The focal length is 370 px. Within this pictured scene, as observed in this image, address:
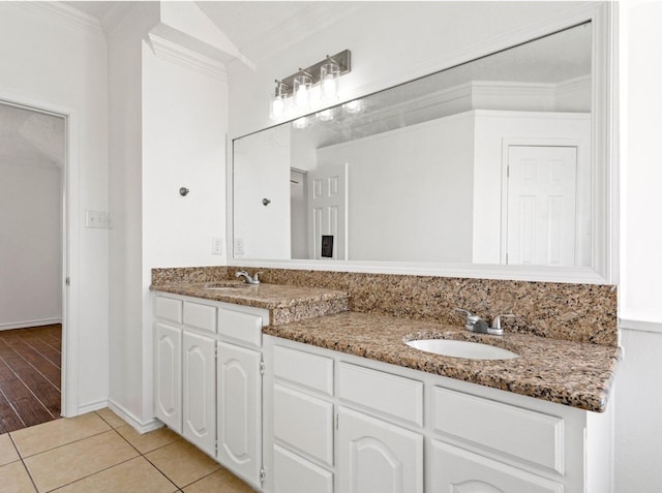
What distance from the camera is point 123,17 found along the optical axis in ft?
7.70

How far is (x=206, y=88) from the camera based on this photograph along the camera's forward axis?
2.54 metres

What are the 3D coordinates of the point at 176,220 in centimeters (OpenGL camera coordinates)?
(-100, 17, -239)

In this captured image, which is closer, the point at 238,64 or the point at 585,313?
the point at 585,313

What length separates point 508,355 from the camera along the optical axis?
4.09 feet

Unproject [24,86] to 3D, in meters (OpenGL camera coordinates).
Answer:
(-1.85, 0.97, -2.23)

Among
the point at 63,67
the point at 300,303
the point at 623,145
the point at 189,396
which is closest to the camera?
the point at 623,145

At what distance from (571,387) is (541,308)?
21.8 inches

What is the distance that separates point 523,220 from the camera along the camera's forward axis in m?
1.38

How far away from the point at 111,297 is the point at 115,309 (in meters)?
0.10

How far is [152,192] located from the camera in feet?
7.46

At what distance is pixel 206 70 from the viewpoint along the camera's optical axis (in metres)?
2.53

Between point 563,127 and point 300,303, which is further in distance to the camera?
point 300,303

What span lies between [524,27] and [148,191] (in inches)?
82.2

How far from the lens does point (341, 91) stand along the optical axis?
77.1 inches

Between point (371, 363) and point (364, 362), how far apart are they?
3 cm

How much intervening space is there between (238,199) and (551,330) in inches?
80.3

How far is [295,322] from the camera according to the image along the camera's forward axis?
1.60 metres

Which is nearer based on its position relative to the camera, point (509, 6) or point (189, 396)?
point (509, 6)

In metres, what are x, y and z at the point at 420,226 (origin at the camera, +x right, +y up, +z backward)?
(0.40, 0.09, -1.67)

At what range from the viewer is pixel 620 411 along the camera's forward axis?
1291 mm

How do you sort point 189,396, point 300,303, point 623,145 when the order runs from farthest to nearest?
1. point 189,396
2. point 300,303
3. point 623,145

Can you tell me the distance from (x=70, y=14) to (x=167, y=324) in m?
2.07
